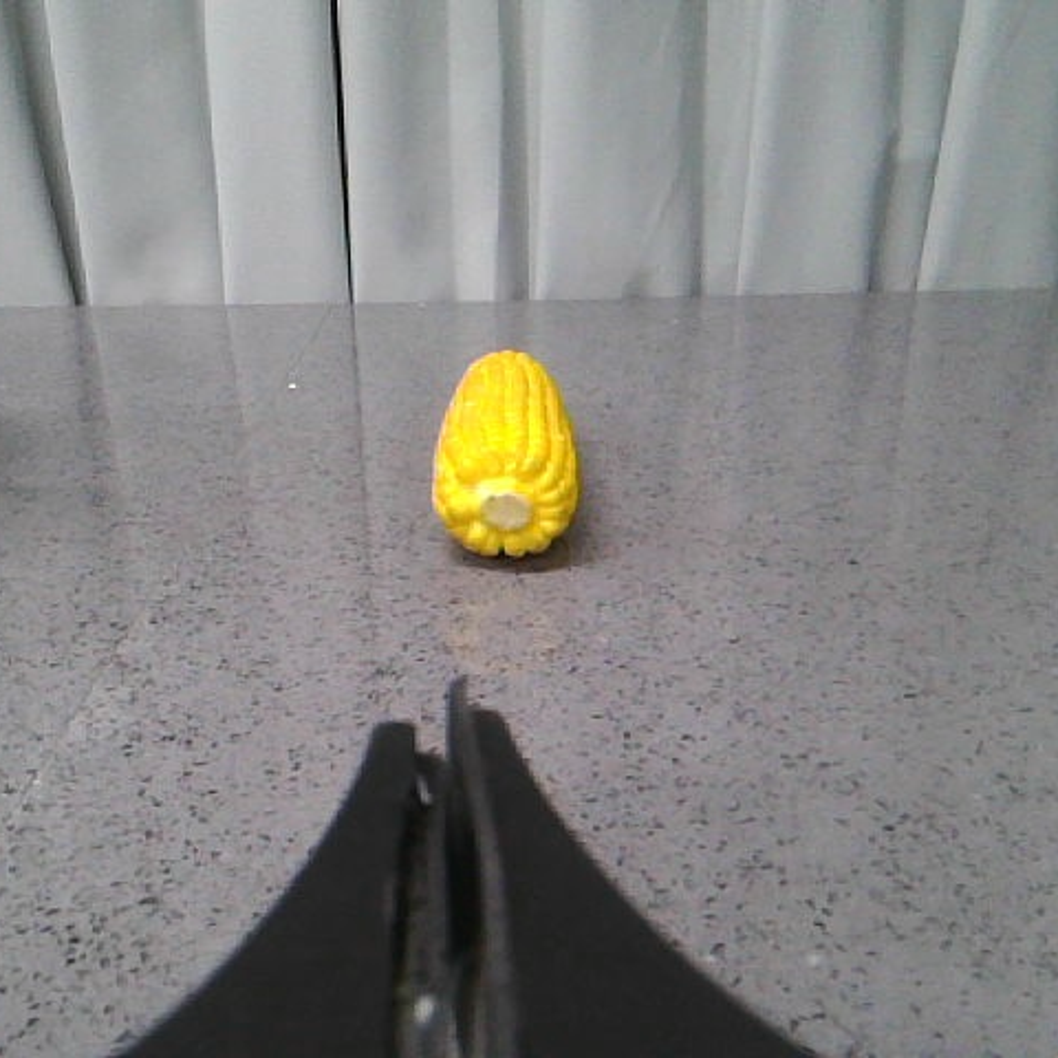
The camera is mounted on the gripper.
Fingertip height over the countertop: 94 mm.
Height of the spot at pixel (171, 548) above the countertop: 0 mm.
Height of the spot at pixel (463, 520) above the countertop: 19 mm.
